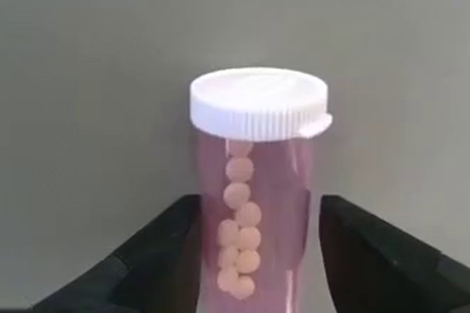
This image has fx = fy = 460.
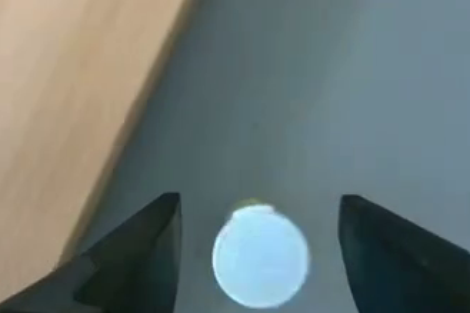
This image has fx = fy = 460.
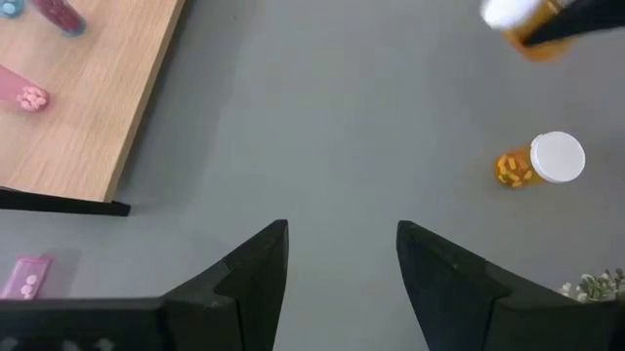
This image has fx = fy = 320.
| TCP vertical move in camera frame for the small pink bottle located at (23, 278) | Down |
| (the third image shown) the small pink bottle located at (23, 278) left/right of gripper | Left |
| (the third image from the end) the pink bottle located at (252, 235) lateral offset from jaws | 0.003 metres to the left |
